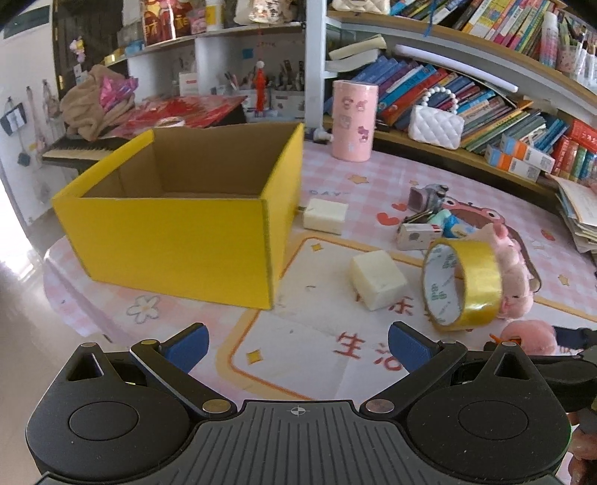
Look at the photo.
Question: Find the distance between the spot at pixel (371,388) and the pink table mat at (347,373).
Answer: 2.4 cm.

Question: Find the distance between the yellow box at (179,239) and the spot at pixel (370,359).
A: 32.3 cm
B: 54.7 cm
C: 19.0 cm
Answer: C: 19.0 cm

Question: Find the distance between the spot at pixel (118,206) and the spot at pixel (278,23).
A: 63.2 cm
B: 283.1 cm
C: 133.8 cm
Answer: A: 63.2 cm

